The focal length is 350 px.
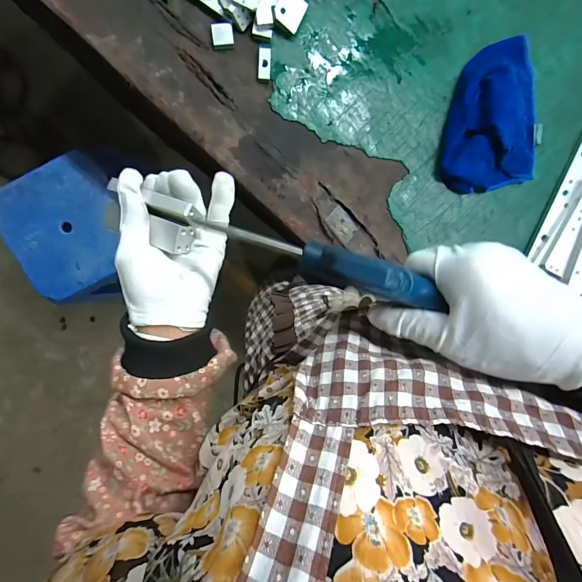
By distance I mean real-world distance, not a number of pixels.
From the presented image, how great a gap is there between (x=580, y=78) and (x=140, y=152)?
106.1 centimetres

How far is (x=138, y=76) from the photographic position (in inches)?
17.73

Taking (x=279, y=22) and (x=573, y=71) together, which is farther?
(x=573, y=71)

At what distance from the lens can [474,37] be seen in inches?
18.54

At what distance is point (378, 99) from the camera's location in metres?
0.472

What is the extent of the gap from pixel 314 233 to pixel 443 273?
0.978 ft

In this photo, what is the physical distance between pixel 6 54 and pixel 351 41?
1.204 metres

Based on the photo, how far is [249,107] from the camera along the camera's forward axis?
1.528ft

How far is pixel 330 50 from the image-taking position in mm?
463

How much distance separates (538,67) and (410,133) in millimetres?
198

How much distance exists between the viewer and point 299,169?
0.474m

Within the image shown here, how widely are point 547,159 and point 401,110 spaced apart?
0.223 meters

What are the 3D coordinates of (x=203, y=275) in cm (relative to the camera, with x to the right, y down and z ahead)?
(-7.4, -1.3, 29.5)

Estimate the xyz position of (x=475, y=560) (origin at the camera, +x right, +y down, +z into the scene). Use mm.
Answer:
(82, 119, 152)

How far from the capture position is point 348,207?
484 millimetres

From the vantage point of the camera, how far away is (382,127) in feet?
1.571

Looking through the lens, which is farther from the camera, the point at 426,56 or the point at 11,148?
the point at 11,148

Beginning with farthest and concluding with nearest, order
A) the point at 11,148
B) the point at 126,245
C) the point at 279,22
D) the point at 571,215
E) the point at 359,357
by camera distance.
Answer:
the point at 11,148
the point at 571,215
the point at 279,22
the point at 126,245
the point at 359,357

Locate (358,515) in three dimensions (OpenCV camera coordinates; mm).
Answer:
(30, 101, 155)

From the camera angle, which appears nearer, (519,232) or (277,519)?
(277,519)

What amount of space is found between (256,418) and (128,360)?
14.3cm

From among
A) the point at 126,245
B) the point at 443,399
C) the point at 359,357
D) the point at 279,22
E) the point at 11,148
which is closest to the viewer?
the point at 443,399

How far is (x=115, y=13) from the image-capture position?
43.9 centimetres
